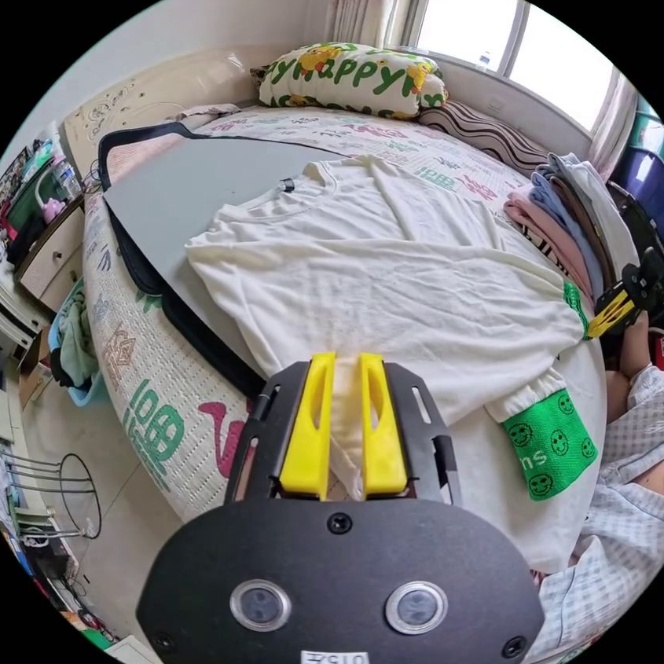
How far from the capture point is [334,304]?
0.22 meters

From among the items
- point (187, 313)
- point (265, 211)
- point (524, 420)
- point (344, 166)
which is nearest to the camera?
point (524, 420)

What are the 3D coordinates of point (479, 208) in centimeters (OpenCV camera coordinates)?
(28.6, -25.2, 34.0)

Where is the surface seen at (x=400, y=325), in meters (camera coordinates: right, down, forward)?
(0.066, -0.007, 0.207)

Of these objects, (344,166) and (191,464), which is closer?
(191,464)

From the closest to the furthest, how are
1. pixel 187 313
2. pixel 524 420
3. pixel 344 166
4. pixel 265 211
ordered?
pixel 524 420 → pixel 187 313 → pixel 265 211 → pixel 344 166

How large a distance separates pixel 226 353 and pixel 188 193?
1.312ft

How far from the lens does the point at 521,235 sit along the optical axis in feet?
1.11

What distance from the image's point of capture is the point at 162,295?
0.24 metres

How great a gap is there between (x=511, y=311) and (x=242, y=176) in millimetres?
527

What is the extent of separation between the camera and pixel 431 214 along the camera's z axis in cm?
31.6

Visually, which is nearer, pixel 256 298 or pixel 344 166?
pixel 256 298

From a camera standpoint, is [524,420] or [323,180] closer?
[524,420]

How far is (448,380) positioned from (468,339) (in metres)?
0.06

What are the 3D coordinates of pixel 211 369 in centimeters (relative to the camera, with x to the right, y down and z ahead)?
(-12.1, 3.6, 20.2)

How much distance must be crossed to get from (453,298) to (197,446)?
0.30 meters

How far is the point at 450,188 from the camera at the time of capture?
419 mm

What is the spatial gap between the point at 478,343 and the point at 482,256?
14.7cm

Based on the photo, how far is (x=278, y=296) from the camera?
21.8cm

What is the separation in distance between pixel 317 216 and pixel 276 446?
0.30 meters

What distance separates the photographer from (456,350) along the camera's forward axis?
0.628 feet

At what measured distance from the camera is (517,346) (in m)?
0.19

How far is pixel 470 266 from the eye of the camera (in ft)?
0.81
